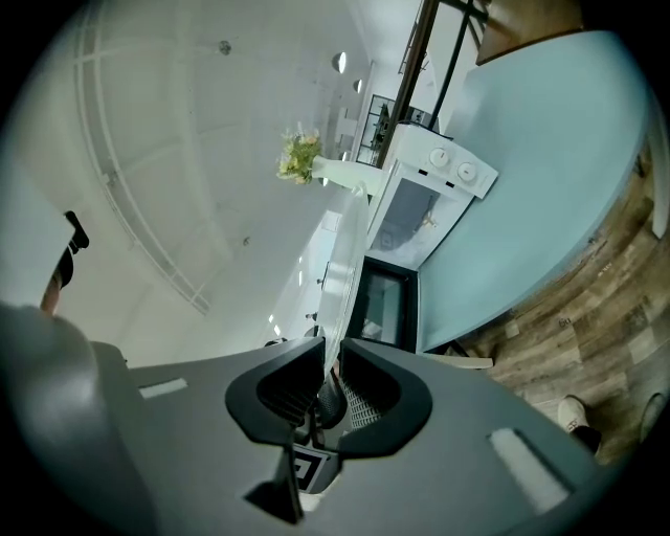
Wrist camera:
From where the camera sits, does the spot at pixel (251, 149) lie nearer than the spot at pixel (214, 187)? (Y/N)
N
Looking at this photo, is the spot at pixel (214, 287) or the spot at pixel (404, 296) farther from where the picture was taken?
spot at pixel (214, 287)
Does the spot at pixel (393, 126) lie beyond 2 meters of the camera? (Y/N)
N
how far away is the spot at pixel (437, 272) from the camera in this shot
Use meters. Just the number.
0.5
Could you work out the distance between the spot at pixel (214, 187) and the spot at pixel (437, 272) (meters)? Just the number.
3.3
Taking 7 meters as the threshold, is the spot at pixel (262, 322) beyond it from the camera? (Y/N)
N
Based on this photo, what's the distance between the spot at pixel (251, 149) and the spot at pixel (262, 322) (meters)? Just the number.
3.6
